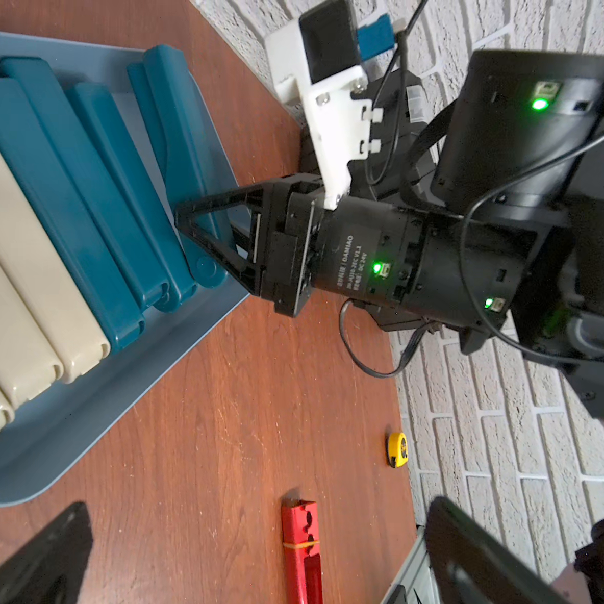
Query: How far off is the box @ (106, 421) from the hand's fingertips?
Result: Around 121 mm.
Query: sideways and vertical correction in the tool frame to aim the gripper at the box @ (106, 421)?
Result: Left: 84 mm / down: 42 mm.
